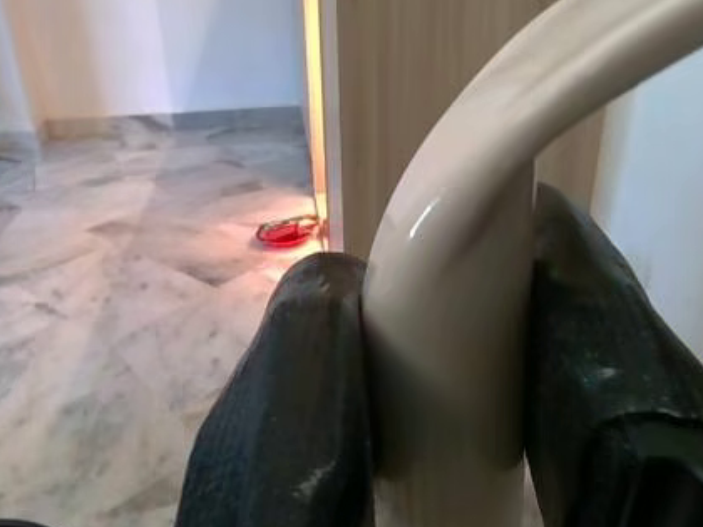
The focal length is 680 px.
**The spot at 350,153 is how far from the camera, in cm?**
109.5 centimetres.

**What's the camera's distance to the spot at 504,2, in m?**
Around 1.015 metres.

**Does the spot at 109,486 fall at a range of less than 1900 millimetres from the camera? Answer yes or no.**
yes

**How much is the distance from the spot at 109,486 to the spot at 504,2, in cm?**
It comes to 97.6 centimetres.

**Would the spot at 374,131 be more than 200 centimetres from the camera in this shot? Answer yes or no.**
no

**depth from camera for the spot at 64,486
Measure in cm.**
108.8 centimetres.

